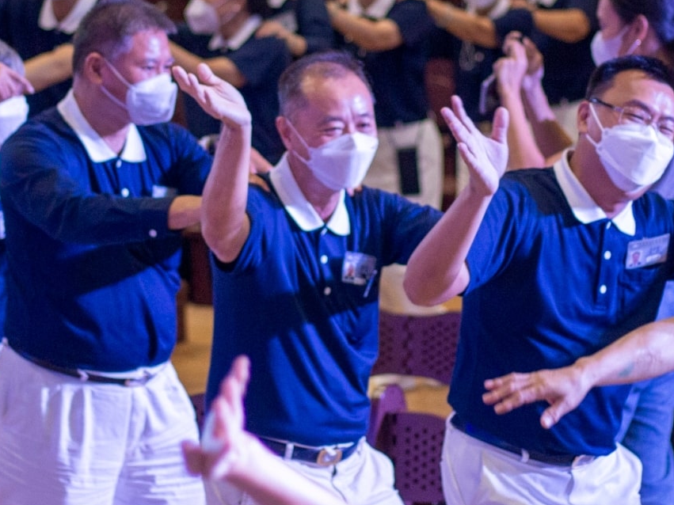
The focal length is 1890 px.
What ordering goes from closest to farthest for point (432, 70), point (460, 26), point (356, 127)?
1. point (356, 127)
2. point (460, 26)
3. point (432, 70)

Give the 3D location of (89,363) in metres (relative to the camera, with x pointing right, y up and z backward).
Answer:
(-0.56, -0.25, -4.29)

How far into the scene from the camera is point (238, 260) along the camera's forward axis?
3.92 meters

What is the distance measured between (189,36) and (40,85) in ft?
3.82

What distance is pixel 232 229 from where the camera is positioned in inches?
151

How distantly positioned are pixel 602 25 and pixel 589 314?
6.25 feet

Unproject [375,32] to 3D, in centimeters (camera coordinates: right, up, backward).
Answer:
(16, 90, -776)

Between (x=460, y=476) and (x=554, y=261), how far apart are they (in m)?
0.50

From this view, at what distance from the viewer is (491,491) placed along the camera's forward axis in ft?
13.2

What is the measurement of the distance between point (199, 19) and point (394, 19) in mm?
961

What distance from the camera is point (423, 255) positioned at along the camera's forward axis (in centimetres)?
377

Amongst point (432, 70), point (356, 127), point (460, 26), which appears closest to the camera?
point (356, 127)

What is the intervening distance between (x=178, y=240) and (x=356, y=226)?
458 millimetres

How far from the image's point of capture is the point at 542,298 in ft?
13.2

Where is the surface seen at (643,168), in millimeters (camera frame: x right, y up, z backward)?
(661, 181, -4090)

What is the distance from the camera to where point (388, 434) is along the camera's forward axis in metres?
5.03

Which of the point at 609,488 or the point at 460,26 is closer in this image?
the point at 609,488

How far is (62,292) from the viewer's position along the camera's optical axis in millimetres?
4308

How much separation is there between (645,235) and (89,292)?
1255 millimetres

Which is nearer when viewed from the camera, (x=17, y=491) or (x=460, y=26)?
(x=17, y=491)

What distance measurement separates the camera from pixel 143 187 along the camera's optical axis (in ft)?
14.9

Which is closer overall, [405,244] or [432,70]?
[405,244]

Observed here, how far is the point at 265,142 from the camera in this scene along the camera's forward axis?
7428 millimetres
